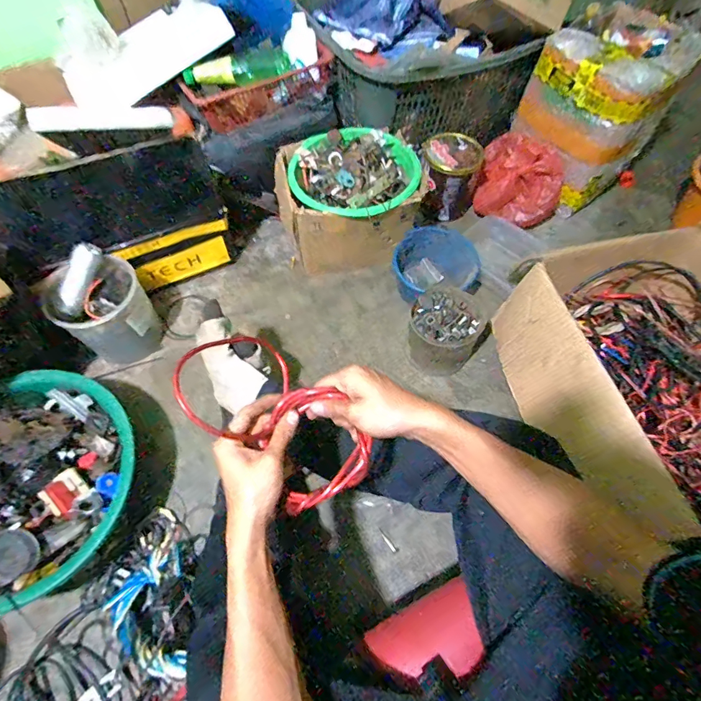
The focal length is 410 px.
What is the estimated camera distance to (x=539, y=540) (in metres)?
0.391

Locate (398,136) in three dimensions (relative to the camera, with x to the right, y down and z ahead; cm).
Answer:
(11.2, -49.8, 96.5)

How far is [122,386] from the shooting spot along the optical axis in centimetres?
76.8

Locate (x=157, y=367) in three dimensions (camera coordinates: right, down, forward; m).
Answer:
(-0.416, 0.037, 0.895)

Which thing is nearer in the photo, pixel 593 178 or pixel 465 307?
pixel 465 307

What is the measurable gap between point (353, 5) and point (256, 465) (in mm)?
1118

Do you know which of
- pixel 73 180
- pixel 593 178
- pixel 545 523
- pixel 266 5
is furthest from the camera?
pixel 593 178

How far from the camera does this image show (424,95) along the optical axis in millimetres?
948

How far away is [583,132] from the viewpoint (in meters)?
0.951

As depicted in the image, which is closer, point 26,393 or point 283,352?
point 26,393

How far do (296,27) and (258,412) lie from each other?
889 mm

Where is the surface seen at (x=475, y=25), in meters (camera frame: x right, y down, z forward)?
(0.290, -0.756, 0.964)

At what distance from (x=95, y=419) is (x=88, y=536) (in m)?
0.186

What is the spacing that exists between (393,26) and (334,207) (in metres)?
0.535

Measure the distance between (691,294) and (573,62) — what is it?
555 mm

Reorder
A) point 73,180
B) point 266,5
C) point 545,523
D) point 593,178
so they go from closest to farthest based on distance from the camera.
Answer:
point 545,523 < point 73,180 < point 266,5 < point 593,178

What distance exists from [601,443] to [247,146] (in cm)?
92.7

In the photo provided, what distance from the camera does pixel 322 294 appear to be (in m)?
1.002

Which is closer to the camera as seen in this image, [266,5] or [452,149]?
[266,5]

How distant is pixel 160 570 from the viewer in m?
0.625

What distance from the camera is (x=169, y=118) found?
2.207 feet

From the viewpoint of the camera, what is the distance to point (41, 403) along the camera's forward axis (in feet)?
2.277

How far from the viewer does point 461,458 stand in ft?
1.348
